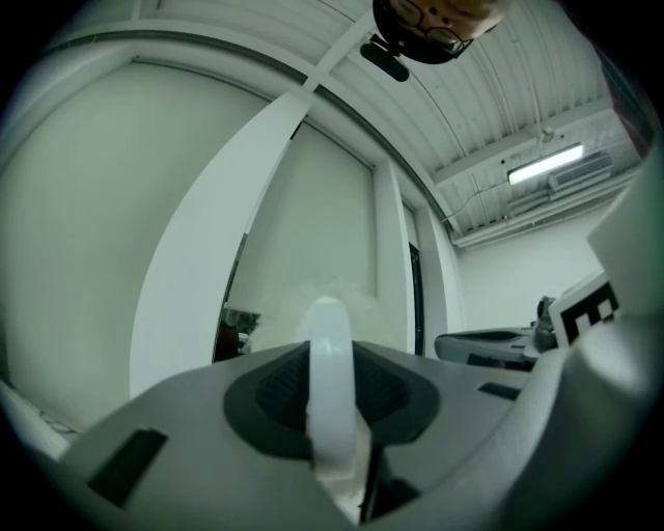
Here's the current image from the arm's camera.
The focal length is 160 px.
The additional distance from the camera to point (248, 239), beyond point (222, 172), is 16 centimeters.
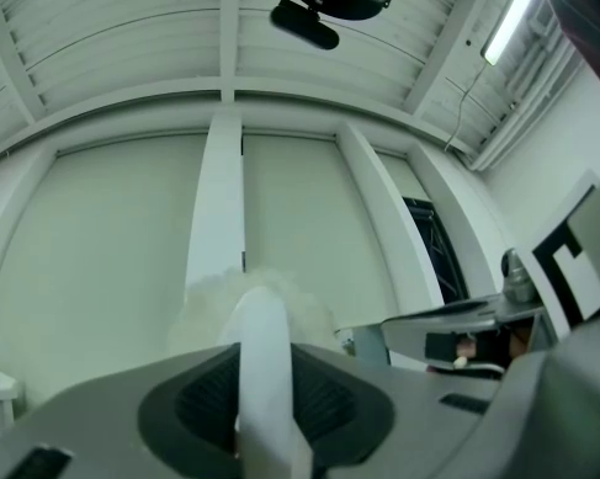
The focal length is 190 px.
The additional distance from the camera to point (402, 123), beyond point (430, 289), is 92 centimeters.
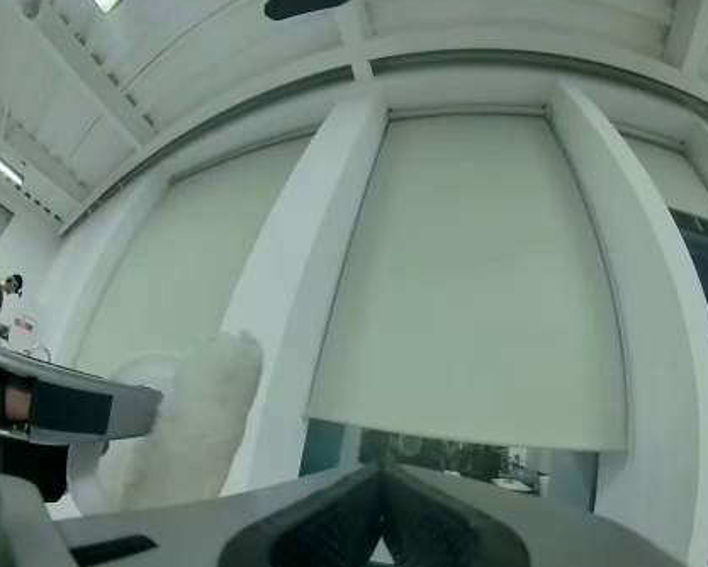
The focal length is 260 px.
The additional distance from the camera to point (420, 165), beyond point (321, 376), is 34 centimeters.
